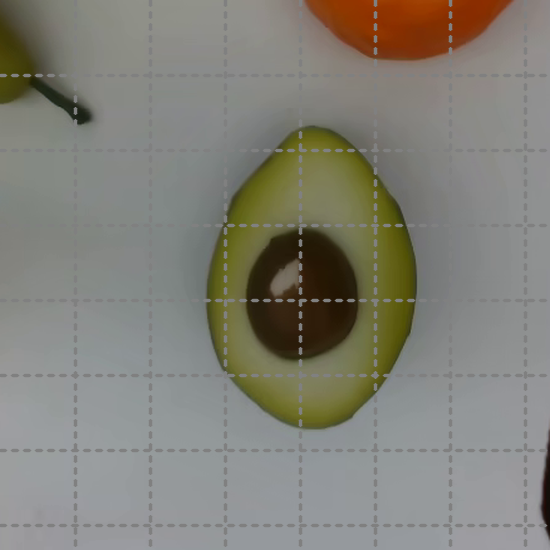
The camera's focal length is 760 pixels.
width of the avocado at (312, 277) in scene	77 mm
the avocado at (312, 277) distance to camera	227 mm
